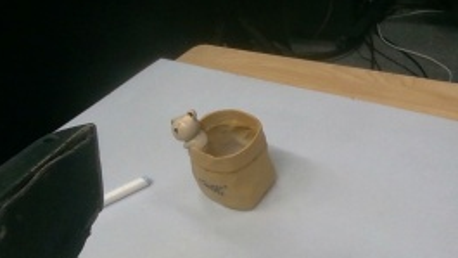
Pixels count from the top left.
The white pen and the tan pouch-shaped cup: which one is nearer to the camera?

The tan pouch-shaped cup

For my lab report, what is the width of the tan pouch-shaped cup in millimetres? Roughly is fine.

~74 millimetres

